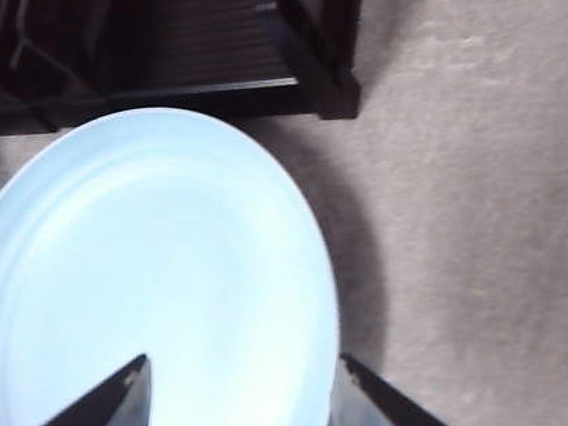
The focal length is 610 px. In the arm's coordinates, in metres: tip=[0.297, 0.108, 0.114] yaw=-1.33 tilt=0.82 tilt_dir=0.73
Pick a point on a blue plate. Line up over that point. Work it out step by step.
Blue plate: at (153, 235)
Going straight down, the gripper lands at: (371, 409)
Gap right in the image ≈ -0.098 m
Gap up in the image ≈ 0.081 m
Image right, in the arm's axes = (cos(yaw), sin(yaw)) = (cos(-1.33), sin(-1.33)) = (0.238, -0.971)
Image up, in the arm's axes = (-sin(yaw), cos(yaw)) = (0.971, 0.238)
Move = gap right × image right + gap up × image up = -0.098 × (0.238, -0.971) + 0.081 × (0.971, 0.238) = (0.055, 0.114) m
Target = tip + move = (0.297, 0.108) + (0.055, 0.114) = (0.352, 0.222) m
Length of the move = √(0.055² + 0.114²) = 0.127 m
Lined up before the move (within 0.02 m)? 0.127 ≥ 0.02, so no
